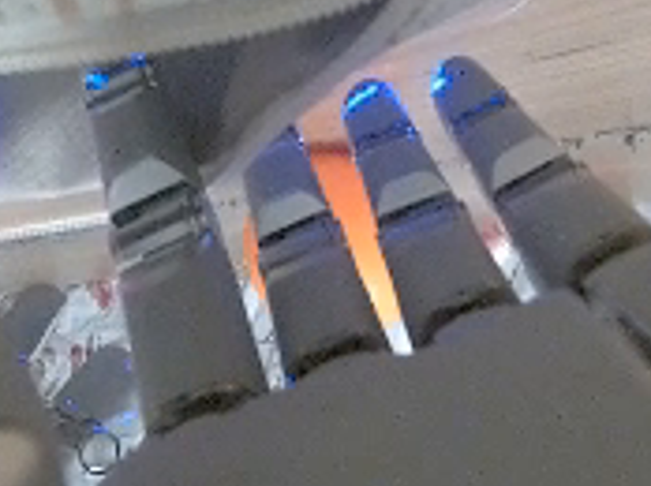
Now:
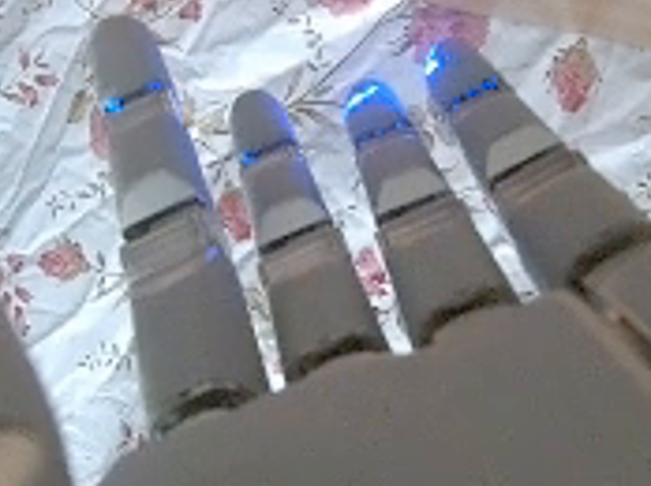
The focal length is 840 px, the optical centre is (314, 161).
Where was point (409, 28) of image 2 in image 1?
hidden
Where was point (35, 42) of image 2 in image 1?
hidden
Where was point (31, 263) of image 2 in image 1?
out of view
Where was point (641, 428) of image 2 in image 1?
on the gripper
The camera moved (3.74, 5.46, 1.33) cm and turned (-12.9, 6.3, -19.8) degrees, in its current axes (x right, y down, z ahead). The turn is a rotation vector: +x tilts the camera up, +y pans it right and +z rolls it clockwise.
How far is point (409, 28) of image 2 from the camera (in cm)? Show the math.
In image 1: hidden, so can't triangulate
Depth by eye ≈ 63.4 cm
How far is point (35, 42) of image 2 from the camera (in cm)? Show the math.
In image 1: hidden, so can't triangulate
Depth by eye ≈ 74.7 cm
